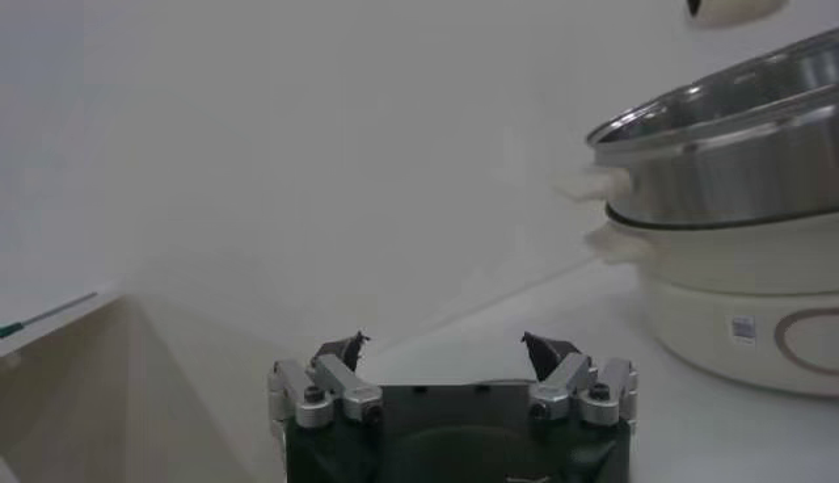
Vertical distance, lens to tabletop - 28.4 centimeters
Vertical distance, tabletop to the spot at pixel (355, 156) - 29.6 centimeters
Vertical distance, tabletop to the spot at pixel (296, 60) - 44.5 centimeters
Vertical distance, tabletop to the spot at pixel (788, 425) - 0.0 centimeters
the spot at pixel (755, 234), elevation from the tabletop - 14.5 centimeters
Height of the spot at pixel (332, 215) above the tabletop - 23.1 centimeters
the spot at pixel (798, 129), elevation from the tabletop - 20.5 centimeters
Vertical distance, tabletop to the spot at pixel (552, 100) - 25.6 centimeters
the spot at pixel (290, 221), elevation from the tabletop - 24.8 centimeters
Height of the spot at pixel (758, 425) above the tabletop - 0.0 centimeters
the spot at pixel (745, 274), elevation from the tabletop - 11.4 centimeters
